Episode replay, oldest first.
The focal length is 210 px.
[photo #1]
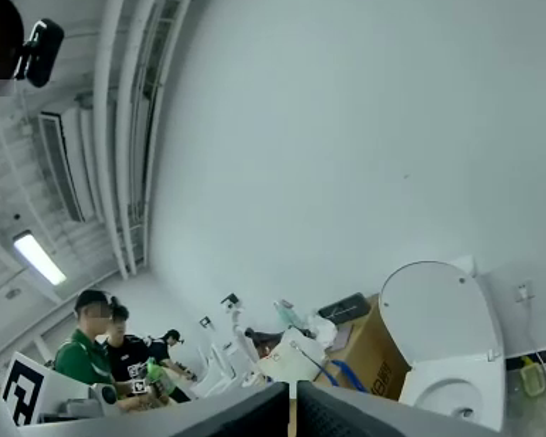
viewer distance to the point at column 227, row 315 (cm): 221
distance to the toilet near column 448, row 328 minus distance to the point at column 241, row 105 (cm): -64
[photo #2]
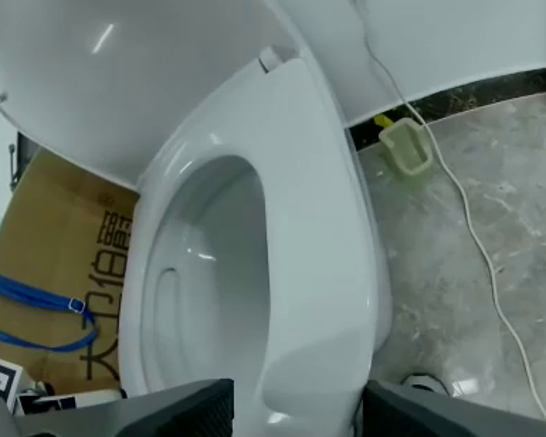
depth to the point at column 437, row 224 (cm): 42
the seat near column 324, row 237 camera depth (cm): 11
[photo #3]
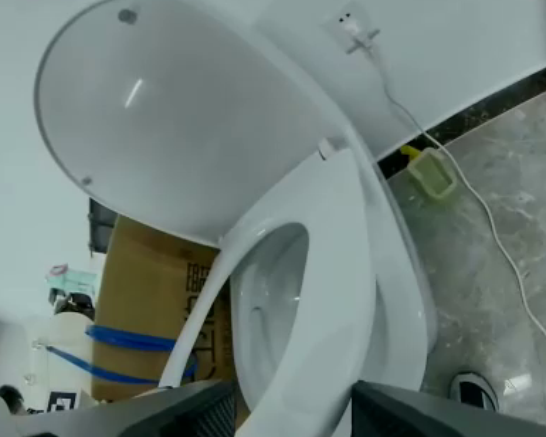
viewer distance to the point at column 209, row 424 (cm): 5
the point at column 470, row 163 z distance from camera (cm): 50
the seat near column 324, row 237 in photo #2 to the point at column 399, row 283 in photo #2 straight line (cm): 42
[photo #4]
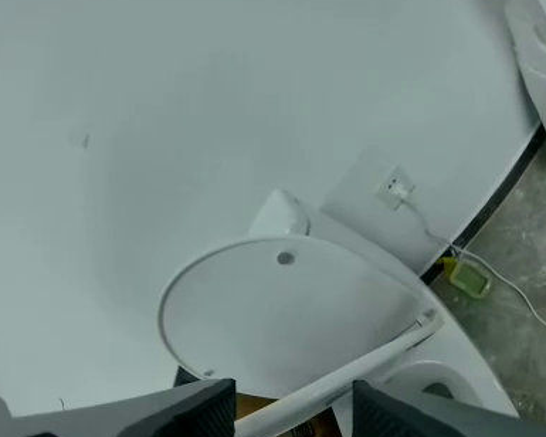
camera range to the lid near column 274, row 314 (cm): 26
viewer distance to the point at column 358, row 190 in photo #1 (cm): 88
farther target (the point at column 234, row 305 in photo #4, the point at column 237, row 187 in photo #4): point at column 237, row 187 in photo #4
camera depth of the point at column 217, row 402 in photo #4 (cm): 6
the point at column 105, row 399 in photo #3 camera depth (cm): 26
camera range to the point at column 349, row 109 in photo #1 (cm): 81
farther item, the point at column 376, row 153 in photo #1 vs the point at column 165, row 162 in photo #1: point at column 165, row 162 in photo #1
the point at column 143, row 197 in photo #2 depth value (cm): 34
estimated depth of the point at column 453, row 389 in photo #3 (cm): 29
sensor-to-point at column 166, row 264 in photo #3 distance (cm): 50
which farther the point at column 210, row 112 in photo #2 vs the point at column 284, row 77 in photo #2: point at column 210, row 112 in photo #2
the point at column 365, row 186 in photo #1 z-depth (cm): 86
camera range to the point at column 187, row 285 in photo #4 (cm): 24
